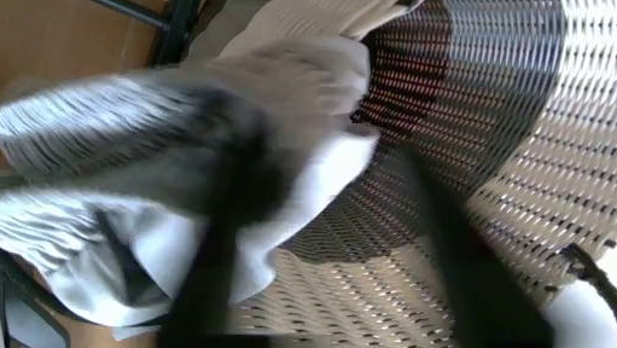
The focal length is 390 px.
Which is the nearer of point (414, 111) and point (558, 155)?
point (558, 155)

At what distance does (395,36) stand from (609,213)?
424 millimetres

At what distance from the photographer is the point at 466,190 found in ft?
1.621

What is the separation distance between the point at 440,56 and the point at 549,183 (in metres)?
0.274

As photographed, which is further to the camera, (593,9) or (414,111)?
(414,111)

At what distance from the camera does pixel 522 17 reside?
500mm

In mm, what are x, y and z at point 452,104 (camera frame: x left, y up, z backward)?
(-218, 106, -601)

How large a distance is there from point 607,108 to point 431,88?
0.793 feet

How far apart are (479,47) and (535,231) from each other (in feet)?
0.956

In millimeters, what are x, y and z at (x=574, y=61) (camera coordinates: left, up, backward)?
(-325, 138, -482)

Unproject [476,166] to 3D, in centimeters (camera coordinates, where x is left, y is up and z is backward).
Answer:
(-21.7, 1.0, -51.5)

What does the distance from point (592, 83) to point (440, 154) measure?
19.6cm

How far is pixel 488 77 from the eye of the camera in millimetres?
566

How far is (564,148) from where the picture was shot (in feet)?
1.529

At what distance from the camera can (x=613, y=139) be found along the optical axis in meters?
0.437

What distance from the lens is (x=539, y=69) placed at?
512 mm

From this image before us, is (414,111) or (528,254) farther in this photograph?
(414,111)

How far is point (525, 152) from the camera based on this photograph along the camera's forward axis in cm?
48.9

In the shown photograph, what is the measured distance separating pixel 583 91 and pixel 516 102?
0.250 feet

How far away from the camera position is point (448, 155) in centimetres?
55.8

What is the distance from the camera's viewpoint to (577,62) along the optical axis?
1.570 feet
